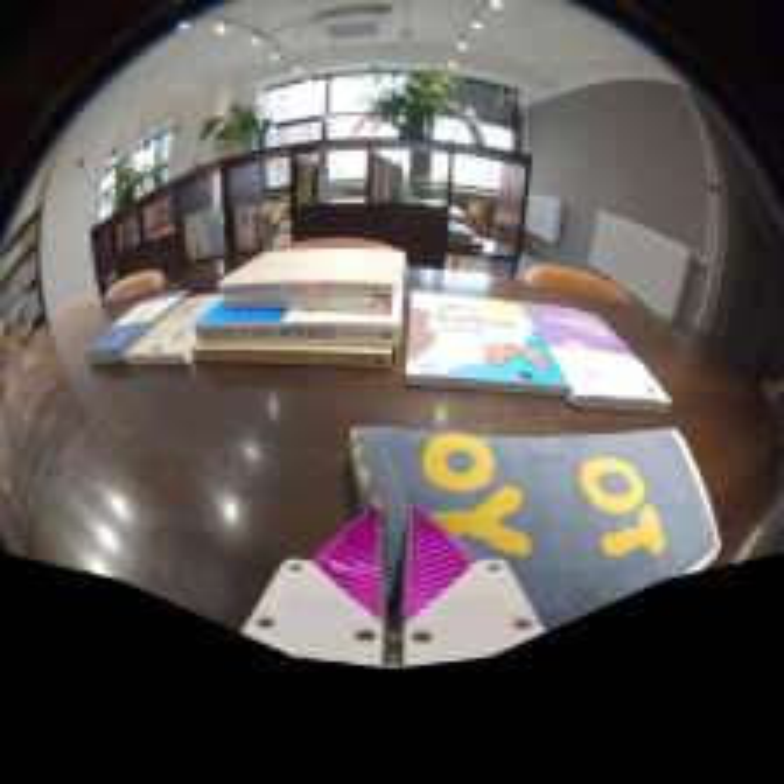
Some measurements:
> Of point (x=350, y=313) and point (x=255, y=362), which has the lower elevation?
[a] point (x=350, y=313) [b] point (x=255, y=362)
[b]
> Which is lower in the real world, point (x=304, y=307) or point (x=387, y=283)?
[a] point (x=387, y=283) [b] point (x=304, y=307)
[b]
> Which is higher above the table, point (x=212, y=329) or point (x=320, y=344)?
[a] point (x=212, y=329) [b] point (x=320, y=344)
[a]
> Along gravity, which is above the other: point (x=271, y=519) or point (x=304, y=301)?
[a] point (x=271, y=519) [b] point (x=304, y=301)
[b]
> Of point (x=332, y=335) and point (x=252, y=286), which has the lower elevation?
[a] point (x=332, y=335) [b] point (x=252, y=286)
[a]
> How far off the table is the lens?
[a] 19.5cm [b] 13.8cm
[a]
